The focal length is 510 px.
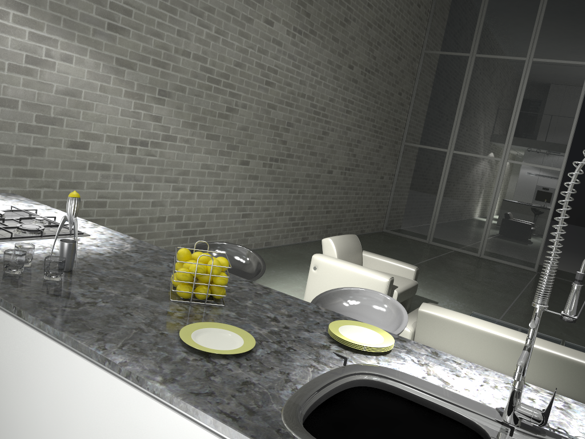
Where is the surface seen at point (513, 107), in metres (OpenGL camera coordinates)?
(4.35, 2.20, -9.98)

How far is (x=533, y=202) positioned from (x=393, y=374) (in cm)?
951

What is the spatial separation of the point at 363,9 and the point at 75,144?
561cm

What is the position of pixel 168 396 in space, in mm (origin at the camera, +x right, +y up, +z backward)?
(-277, -395, -1131)

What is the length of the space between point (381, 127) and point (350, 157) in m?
1.35

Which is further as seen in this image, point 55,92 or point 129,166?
point 129,166

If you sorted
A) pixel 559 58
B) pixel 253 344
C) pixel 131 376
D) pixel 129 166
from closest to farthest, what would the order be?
pixel 131 376 < pixel 253 344 < pixel 129 166 < pixel 559 58

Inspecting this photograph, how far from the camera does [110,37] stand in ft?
14.5

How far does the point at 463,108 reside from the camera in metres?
10.4

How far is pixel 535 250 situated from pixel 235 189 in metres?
6.49

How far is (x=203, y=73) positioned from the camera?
5.49 metres

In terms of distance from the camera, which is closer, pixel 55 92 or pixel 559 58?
pixel 55 92

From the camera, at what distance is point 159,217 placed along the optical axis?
5441mm

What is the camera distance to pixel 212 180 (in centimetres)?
603

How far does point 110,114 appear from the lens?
461 centimetres

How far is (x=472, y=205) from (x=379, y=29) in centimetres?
404

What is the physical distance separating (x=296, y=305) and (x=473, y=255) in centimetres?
934

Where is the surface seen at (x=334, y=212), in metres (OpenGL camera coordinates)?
(0.75, 0.13, -9.09)

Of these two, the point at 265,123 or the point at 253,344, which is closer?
the point at 253,344

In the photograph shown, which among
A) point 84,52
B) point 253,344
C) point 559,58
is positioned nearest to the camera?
point 253,344

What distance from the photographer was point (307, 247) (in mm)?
8055

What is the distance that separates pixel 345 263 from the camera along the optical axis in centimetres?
488

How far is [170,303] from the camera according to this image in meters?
1.67
